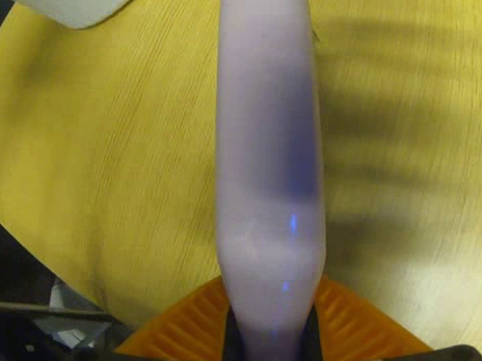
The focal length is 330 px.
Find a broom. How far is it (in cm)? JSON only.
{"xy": [267, 149], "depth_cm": 9.4}
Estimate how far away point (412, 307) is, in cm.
13.4
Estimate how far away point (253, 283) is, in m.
0.090
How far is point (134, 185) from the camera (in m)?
0.193
